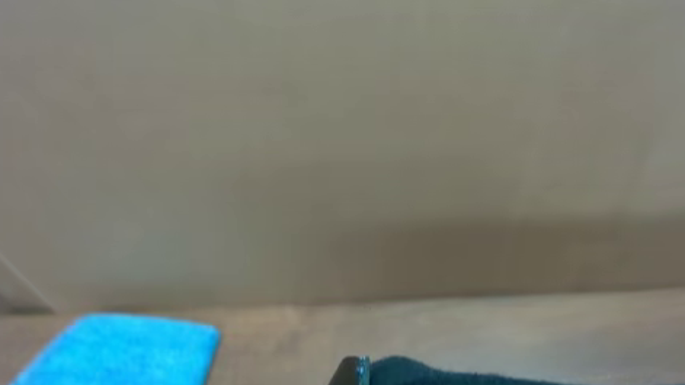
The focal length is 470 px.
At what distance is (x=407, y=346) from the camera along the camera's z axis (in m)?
0.653

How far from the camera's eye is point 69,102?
483mm

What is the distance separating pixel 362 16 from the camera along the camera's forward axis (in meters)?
0.416

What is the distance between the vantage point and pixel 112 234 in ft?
2.039

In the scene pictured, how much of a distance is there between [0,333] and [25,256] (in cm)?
17.3

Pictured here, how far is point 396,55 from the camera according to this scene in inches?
17.30

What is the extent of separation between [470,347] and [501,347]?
43mm

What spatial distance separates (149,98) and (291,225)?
0.220m

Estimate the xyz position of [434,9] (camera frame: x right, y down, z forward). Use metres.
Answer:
(0.080, -0.157, 0.409)

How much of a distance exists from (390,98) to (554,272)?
1.260 feet

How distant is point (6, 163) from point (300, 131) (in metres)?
0.326

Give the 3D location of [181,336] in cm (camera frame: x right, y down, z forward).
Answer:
(-21.9, 19.8, 65.3)

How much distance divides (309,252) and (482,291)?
270 mm

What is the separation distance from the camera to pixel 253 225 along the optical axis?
603 mm

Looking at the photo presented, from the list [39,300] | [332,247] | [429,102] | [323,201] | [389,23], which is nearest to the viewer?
[389,23]

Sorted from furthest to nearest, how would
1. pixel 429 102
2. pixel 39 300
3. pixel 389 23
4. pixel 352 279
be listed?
pixel 39 300 → pixel 352 279 → pixel 429 102 → pixel 389 23

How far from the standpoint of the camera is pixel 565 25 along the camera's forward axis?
41.6 cm

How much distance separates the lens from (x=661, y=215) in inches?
22.66

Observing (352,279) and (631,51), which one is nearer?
(631,51)

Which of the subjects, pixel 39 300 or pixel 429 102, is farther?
pixel 39 300

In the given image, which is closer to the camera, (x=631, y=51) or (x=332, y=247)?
(x=631, y=51)

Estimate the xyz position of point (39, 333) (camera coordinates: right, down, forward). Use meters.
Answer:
(-0.452, 0.212, 0.727)

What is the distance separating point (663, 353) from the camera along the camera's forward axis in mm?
603
